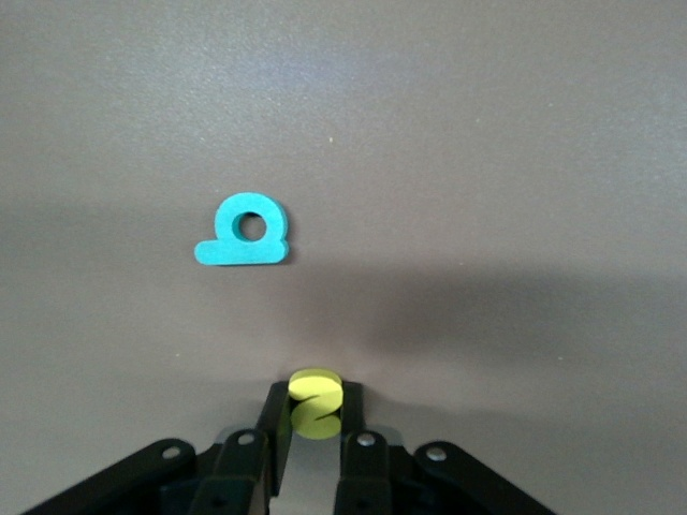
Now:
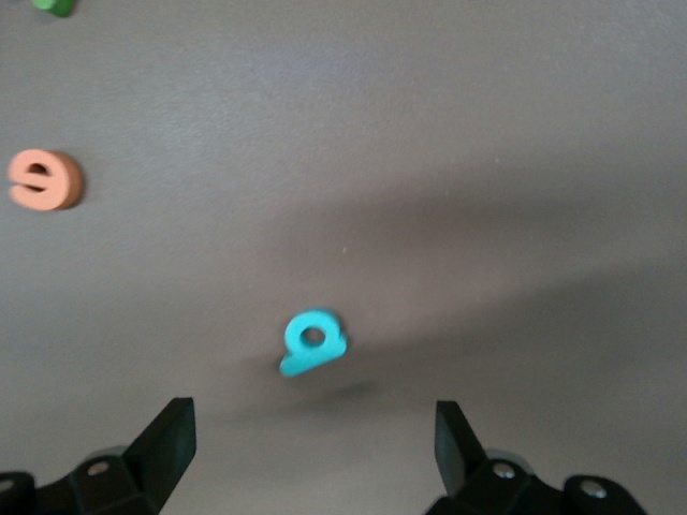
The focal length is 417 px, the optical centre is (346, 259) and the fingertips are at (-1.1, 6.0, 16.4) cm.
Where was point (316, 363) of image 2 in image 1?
[241, 259]
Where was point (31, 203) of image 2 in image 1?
out of view
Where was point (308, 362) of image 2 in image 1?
[233, 254]
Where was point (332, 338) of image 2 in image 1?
[273, 237]
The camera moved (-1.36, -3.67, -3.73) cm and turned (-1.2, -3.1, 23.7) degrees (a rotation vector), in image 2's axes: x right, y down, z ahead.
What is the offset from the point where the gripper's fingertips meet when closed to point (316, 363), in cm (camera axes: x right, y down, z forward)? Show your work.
Match in image 1: (241, 259)
Lens distortion: small
Corrected for the turn = (241, 259) rotated by (1.2, 3.1, -23.7) degrees = (271, 288)
Parallax in y = 288 − 363 = -75 px
Pixels from centre = 288 − 259 = 29 px
Depth = (focal length × move down − pixels from centre × move ahead) / parallax = (417 × (-3.67) − 29 × (-3.73)) / (-75) = (-1530.39 − (-108.17)) / (-75) = -1422.22 / (-75) = 19.0 cm
Right of the camera = (x − centre x) × depth / focal length = (316 − 346) × 19.0 / 417 = -1.4 cm
Down from the camera = (y − centre y) × depth / focal length = (363 − 259) × 19.0 / 417 = 4.7 cm
Offset = (right, down, depth) − fingertips = (-1.4, 4.7, 19.0) − (-1.1, 6.0, 16.4) = (-0.3, -1.3, 2.6) cm
Between the fingers? no
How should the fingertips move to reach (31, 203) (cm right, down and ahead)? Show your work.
Match in image 1: out of view, so can't triangulate
Depth ≈ 17.8 cm
Right of the camera ≈ -13.6 cm
Down from the camera ≈ -2.4 cm
Offset = (right, down, depth) − fingertips = (-13.6, -2.4, 17.8) − (-1.1, 6.0, 16.4) = (-12.5, -8.4, 1.4) cm
Between the fingers? no
